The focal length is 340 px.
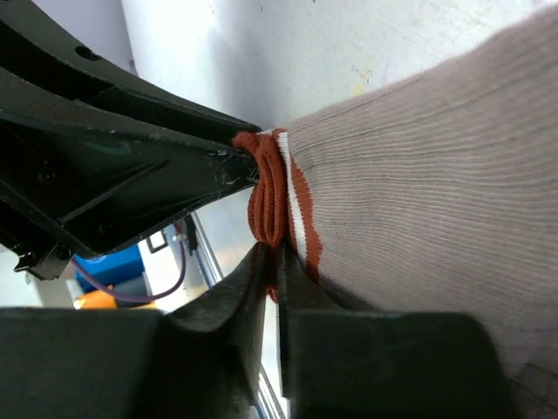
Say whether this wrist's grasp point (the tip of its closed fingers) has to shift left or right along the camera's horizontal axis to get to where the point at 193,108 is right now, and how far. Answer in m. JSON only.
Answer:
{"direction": "left", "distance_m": 0.031}

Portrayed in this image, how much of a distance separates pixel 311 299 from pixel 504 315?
40 millimetres

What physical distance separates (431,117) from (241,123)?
87 mm

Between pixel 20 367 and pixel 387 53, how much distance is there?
0.079 metres

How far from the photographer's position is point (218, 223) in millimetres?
291

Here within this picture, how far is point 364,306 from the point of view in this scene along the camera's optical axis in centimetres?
10.6

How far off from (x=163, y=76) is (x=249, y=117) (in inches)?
9.16

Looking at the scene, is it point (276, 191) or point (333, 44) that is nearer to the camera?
point (333, 44)

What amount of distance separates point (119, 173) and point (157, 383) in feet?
0.382

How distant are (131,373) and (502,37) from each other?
0.218 ft

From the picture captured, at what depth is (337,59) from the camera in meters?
0.090

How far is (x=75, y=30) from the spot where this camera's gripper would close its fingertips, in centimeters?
60.5

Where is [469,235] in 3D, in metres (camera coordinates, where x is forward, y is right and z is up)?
(0.067, 0.036, -0.005)

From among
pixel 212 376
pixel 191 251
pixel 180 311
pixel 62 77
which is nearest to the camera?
pixel 212 376

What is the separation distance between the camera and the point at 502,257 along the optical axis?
0.062 metres

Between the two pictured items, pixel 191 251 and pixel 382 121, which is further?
pixel 191 251

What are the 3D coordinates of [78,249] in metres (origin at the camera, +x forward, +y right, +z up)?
(0.139, -0.085, -0.017)

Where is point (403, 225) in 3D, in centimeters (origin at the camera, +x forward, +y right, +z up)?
(8.3, 2.9, -0.4)

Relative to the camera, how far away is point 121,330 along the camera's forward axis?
33 mm

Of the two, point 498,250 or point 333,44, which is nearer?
point 498,250

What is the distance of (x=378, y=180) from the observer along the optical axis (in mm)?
86

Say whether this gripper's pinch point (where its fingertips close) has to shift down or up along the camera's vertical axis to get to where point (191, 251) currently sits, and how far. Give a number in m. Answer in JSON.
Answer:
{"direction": "down", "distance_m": 0.038}

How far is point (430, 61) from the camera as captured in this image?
65mm

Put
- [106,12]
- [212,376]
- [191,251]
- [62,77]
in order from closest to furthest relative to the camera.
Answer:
[212,376] < [62,77] < [191,251] < [106,12]

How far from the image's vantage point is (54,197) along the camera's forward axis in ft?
0.422

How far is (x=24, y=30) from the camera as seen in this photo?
12.3cm

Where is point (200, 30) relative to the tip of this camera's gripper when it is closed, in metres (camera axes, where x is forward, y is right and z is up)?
(0.041, -0.042, 0.117)
